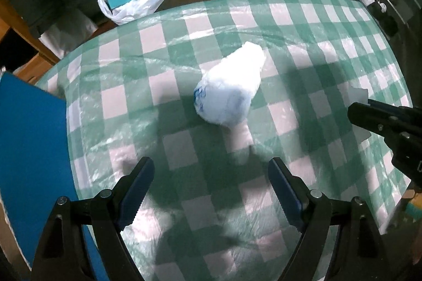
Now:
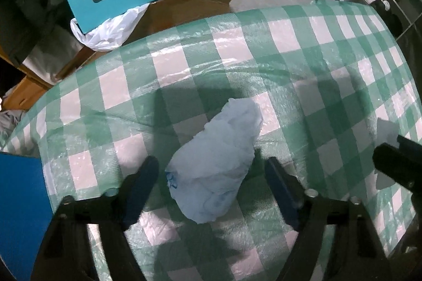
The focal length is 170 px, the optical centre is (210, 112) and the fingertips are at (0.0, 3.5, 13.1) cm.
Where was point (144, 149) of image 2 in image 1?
[174, 82]
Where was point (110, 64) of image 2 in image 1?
[150, 22]
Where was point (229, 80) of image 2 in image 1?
[240, 38]
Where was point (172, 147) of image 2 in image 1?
[197, 79]
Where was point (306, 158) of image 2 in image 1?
[300, 100]
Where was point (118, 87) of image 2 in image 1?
[156, 38]
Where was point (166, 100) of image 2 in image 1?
[194, 48]
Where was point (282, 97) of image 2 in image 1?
[279, 54]
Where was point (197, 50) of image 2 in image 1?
[218, 17]
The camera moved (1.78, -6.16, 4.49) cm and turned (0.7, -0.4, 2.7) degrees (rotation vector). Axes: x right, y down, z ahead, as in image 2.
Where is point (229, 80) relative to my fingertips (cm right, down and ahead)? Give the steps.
In image 1: (240, 38)
Lens distortion: too large to triangulate
Depth: about 14.8 cm
Right of the camera = (x - centre x) * depth / focal length = (229 - 210) * 14.8 / 170 = 1.7 cm
Down from the camera = (y - centre y) * depth / focal length = (80 - 112) * 14.8 / 170 = -2.8 cm
From the fingertips = (right, down, depth) - fingertips = (1.7, -2.8, 14.8) - (0.0, 3.5, 13.1) = (1.7, -6.3, 1.7) cm
Between the fingers? no
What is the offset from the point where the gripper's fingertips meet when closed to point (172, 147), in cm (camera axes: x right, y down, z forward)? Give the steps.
In image 1: (197, 79)
Lens distortion: small
Corrected for the turn = (197, 79) rotated by (-0.7, 0.4, -2.7) degrees = (197, 82)
Parallax in y = 82 - 147 = -65 px
Pixels from centre = 82 - 112 = -30 px
Depth = (focal length * move down - pixels from centre * move ahead) / parallax = (170 * (-6.16) - (-30) * 4.49) / (-65) = (-1047.2 - (-134.7)) / (-65) = -912.5 / (-65) = 14.0 cm
Right of the camera = (x - centre x) * depth / focal length = (172 - 210) * 14.0 / 170 = -3.1 cm
Down from the camera = (y - centre y) * depth / focal length = (147 - 112) * 14.0 / 170 = 2.9 cm
From the fingertips = (right, down, depth) - fingertips = (-3.1, 2.9, 14.0) - (0.0, 3.5, 13.1) = (-3.1, -0.6, 0.9) cm
Between the fingers? maybe
